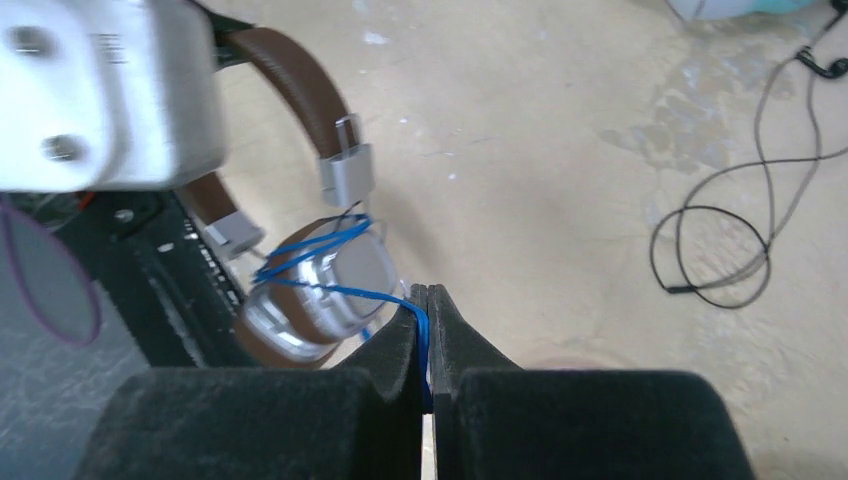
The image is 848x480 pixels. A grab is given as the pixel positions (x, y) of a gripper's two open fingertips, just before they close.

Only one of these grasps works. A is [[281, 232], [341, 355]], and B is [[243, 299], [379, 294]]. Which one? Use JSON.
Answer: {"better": "A", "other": "finger_hits_object"}

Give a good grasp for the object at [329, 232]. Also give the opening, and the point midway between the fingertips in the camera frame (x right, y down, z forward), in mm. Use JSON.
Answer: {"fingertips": [[270, 241], [350, 355]], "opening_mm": 90, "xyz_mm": [-78, 32, 278]}

